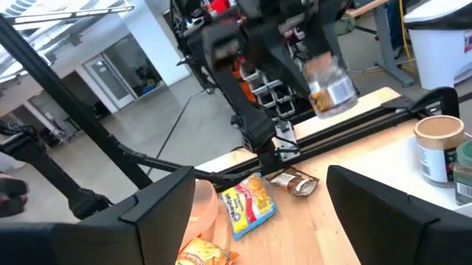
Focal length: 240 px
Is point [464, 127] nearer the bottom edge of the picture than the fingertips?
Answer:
no
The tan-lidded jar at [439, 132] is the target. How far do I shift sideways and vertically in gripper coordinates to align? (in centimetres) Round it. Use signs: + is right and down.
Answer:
+30, +7
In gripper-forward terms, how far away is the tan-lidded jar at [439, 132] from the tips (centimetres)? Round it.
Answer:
24
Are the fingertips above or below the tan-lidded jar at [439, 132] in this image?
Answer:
below
